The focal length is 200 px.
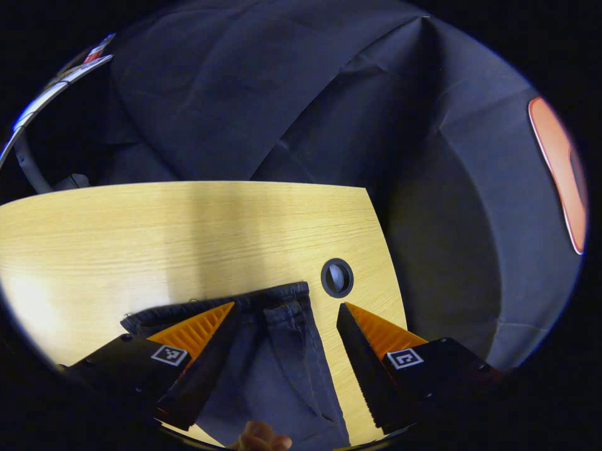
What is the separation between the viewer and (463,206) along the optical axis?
9.05 inches

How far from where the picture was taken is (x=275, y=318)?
18.0cm

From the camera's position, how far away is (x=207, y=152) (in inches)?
20.34

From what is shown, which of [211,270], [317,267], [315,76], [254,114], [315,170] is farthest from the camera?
[315,170]

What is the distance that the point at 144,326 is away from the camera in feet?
0.355

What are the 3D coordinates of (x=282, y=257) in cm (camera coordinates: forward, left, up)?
(22.2, 2.1, -4.0)

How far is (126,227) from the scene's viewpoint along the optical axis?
0.449ft

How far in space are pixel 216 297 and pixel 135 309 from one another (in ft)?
0.271

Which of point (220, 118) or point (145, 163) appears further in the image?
point (145, 163)

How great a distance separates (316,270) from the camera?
24.1cm

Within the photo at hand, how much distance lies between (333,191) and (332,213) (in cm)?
4.7

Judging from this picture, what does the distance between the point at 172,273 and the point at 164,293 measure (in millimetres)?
23

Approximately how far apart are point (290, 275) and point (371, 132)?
36.7cm

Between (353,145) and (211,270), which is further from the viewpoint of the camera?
(353,145)

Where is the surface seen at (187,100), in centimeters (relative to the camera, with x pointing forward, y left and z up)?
(38.0, 30.8, 39.2)

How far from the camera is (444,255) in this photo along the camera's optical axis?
265 millimetres

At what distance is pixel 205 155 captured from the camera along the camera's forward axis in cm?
52.6

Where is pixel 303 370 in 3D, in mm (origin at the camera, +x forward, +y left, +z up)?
(167, -5, -182)

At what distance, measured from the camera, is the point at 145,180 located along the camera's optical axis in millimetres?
627

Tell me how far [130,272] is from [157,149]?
0.632m

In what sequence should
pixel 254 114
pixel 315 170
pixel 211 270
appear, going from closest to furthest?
pixel 211 270 < pixel 254 114 < pixel 315 170

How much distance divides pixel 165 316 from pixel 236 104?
1.661ft

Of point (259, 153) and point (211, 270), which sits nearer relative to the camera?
point (211, 270)
